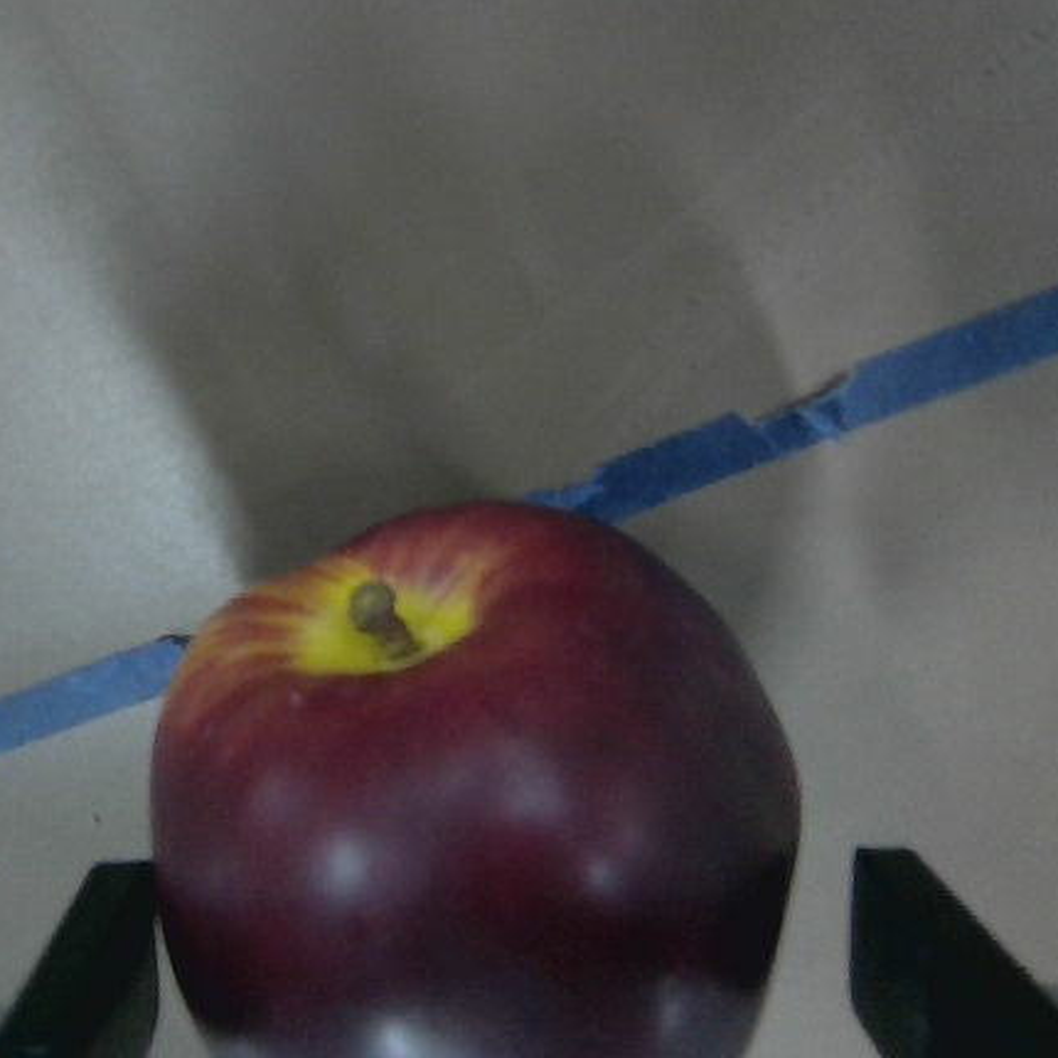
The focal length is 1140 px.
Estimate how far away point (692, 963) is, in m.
0.117
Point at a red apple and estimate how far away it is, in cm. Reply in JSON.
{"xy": [473, 793], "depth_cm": 11.4}
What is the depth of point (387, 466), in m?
0.162
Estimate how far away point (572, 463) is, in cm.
16.1
